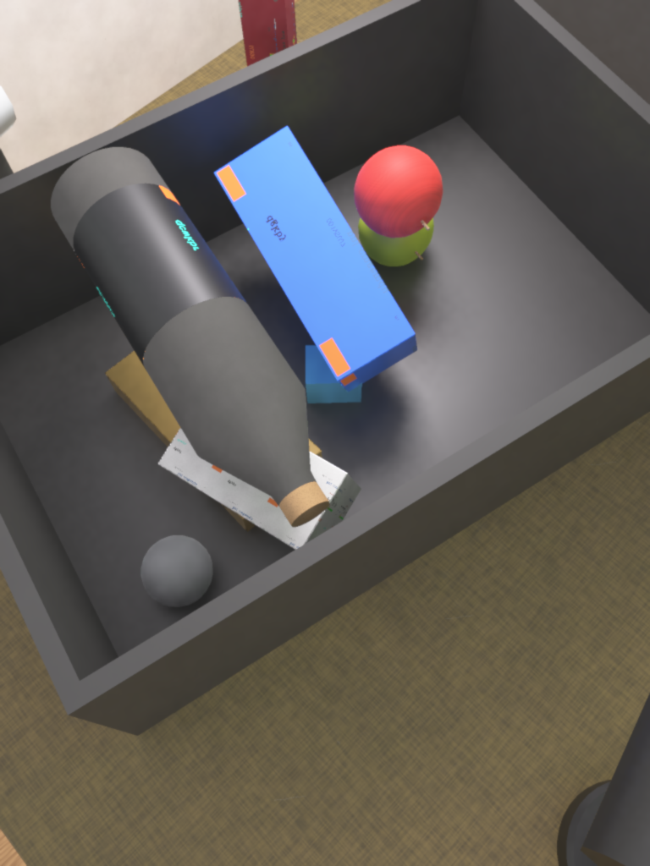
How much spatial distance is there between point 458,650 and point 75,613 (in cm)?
29.6

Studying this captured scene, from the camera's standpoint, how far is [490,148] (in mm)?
850

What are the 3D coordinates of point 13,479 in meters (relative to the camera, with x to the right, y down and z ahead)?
(-0.246, 0.036, 0.625)

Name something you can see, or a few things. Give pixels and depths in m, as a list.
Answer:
- ball (177, 571): 0.608 m

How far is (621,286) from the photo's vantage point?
0.77 metres

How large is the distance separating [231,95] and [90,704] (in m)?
0.50

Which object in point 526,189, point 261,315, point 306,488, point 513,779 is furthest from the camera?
point 526,189

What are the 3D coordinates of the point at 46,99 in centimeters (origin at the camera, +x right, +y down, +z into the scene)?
(-35.6, -42.6, 101.1)

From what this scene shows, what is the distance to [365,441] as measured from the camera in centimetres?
71.0

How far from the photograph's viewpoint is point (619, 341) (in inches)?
29.40

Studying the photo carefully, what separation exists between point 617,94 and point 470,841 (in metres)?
0.60

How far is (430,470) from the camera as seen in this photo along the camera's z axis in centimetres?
51.7

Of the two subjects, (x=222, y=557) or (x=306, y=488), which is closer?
(x=306, y=488)

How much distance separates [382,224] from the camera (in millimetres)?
674

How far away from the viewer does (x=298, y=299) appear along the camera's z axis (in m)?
0.64

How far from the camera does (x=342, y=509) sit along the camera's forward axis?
624 mm

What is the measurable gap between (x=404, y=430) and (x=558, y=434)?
0.16 meters

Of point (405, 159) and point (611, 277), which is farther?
point (611, 277)
